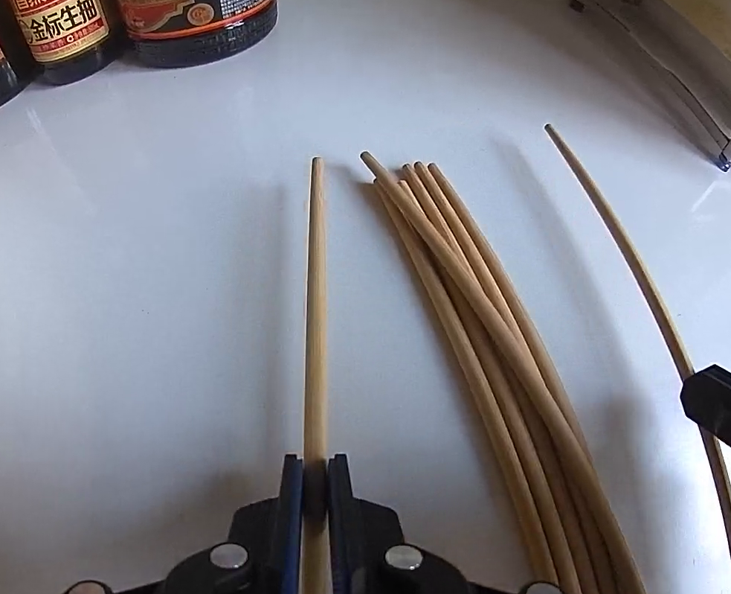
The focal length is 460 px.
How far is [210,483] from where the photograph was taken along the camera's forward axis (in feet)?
0.43

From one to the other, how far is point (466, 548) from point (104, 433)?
0.430 ft

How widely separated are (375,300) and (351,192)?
0.177 ft

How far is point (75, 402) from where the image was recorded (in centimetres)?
14.0

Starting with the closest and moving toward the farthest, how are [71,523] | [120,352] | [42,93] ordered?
[71,523] → [120,352] → [42,93]

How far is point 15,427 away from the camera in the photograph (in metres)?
0.13

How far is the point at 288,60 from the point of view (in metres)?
0.25

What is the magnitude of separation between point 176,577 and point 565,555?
0.403 ft

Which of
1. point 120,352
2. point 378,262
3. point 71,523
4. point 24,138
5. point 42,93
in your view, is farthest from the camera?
point 42,93

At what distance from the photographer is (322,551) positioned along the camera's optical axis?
0.11 metres

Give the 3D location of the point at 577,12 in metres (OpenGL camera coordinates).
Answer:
(0.208, 0.277, -0.341)

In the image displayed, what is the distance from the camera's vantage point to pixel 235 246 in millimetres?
177

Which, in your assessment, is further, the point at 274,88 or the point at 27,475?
the point at 274,88

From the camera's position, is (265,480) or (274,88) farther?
(274,88)

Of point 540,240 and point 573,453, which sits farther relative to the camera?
point 540,240

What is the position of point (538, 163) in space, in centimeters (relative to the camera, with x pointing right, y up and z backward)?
(9.0, 7.0, -21.7)

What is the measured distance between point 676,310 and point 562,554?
0.13m

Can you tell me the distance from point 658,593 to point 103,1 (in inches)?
16.43

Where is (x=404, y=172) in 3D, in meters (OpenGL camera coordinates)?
(0.018, 0.056, -0.199)

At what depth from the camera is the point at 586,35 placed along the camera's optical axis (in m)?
0.31

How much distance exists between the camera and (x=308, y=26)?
0.27m

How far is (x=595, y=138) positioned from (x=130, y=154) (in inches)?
10.10

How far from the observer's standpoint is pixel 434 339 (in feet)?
0.54
